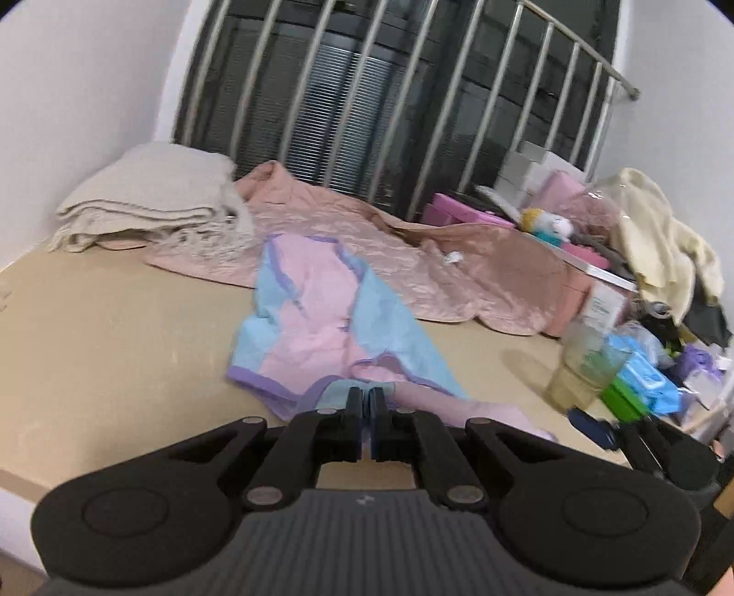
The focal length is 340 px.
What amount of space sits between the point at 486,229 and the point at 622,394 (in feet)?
1.482

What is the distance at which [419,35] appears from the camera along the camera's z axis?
704 mm

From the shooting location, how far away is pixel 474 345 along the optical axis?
0.452 meters

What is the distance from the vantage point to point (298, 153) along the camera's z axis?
865 millimetres

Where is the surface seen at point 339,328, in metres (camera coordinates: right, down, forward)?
(-0.030, 0.019, 0.382)

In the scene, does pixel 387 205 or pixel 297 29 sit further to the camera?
pixel 387 205

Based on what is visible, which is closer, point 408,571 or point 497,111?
point 408,571

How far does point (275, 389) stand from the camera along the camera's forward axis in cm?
27.0

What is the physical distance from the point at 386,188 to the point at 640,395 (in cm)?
87.7

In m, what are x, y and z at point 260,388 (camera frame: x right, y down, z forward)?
(-0.087, 0.063, 0.268)

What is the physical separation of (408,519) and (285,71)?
979mm

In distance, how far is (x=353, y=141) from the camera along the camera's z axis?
2.912ft

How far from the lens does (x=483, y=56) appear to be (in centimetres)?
79.7

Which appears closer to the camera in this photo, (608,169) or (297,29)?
(297,29)

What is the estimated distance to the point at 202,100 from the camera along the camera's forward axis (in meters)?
0.724

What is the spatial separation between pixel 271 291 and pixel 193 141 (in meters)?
0.667

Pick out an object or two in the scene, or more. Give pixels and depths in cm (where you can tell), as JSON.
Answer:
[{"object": "pink quilted cover", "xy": [367, 239], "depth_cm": 74.0}, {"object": "cream cloth", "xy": [661, 234]}, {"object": "barred window", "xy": [390, 92]}, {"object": "glass jar", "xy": [583, 367]}, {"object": "folded beige blanket", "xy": [152, 202], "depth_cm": 41.6}]

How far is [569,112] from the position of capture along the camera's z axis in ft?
2.977
